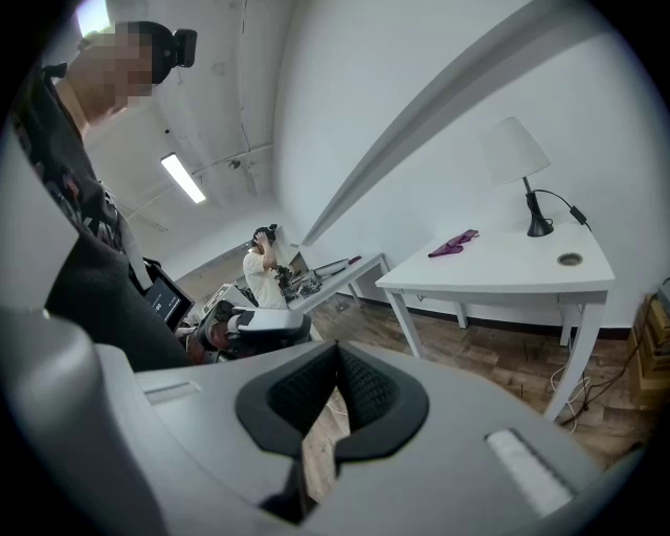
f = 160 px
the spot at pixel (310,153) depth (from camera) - 1.44 meters
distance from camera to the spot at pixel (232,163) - 1.82 meters
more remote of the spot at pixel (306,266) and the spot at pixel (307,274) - the spot at pixel (306,266)
